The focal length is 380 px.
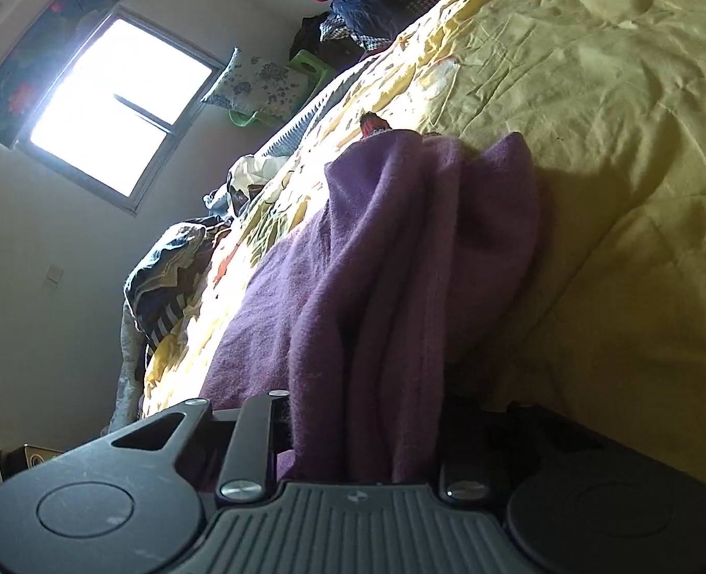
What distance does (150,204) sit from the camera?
2018 millimetres

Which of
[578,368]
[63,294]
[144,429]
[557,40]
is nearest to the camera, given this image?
[144,429]

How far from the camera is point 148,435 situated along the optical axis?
0.072 m

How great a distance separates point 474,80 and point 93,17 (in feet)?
9.186

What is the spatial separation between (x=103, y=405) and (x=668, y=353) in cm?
255.8

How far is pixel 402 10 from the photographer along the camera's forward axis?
38.62 inches

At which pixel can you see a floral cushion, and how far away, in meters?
(257, 84), 1.921 meters

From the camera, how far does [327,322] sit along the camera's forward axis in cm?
9.0

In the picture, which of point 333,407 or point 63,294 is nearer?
point 333,407

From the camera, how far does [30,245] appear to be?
5.415 ft

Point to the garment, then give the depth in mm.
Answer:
(402, 263), 97 mm

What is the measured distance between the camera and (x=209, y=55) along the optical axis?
205.7 centimetres

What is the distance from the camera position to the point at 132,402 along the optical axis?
1.041 metres

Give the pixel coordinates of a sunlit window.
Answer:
(113, 103)

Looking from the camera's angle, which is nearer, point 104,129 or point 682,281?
point 682,281

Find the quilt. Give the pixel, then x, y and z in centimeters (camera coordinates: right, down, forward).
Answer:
(618, 97), at (11.4, -8.2, 12.1)

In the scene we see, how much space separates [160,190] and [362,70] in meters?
1.971

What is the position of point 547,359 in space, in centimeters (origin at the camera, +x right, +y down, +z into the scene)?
(6.3, 2.4, 11.1)

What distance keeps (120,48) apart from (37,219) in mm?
1211

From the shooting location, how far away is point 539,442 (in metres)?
0.066

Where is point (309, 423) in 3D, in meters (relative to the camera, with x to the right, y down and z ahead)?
(-0.010, 0.031, 0.083)
